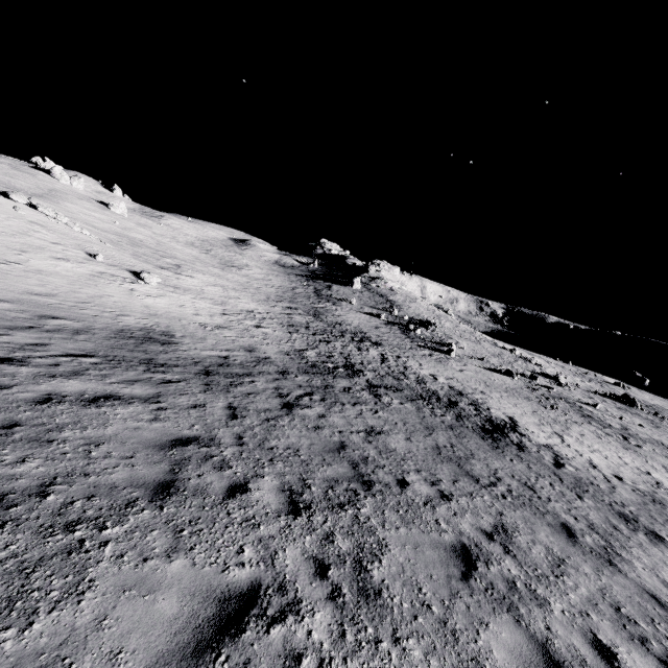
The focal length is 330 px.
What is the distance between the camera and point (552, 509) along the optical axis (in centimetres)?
913

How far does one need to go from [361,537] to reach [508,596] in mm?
2379

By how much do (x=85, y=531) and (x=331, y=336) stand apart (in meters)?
29.3

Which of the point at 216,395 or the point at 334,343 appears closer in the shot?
the point at 216,395

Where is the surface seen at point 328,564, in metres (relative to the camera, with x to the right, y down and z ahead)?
(-0.08, 3.27, 4.74)

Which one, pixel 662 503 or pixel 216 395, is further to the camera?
pixel 662 503

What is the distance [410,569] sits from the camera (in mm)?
5125

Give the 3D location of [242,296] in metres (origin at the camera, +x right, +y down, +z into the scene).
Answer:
(-11.15, -4.52, 40.78)

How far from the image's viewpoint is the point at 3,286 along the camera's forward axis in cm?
1487

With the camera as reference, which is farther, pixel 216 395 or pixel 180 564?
pixel 216 395

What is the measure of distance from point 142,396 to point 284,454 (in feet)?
13.9

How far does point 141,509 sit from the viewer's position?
467 centimetres

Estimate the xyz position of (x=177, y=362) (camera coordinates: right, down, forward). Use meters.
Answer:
(-6.21, 1.14, 13.29)

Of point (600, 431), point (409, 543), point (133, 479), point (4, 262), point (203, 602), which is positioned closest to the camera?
point (203, 602)

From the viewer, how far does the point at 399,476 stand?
331 inches

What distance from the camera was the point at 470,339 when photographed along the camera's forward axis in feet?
207

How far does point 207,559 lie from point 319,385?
1201cm

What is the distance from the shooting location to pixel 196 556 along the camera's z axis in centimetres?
411

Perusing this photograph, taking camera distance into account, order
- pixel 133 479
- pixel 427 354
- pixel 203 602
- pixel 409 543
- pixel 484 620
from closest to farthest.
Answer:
pixel 203 602
pixel 484 620
pixel 133 479
pixel 409 543
pixel 427 354

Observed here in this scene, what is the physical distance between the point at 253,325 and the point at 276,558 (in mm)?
24073

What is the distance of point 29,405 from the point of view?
6715 mm

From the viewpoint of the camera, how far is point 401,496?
7391 millimetres

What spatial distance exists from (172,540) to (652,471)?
81.5 ft
